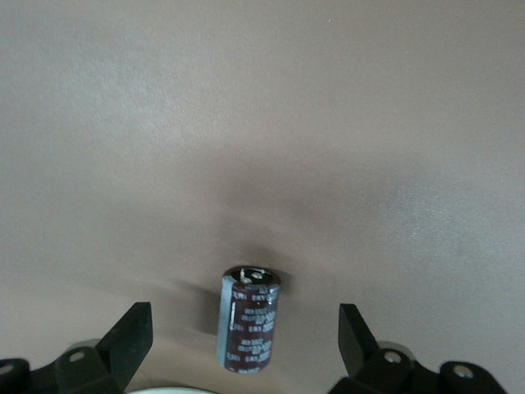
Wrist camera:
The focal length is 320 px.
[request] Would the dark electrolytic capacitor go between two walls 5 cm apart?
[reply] yes
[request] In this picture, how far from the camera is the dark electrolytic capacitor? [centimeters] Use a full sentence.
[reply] The z-distance from the camera to the dark electrolytic capacitor is 15.4 cm.
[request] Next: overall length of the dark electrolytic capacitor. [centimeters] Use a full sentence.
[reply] Tip to tip, the dark electrolytic capacitor measures about 5.4 cm.
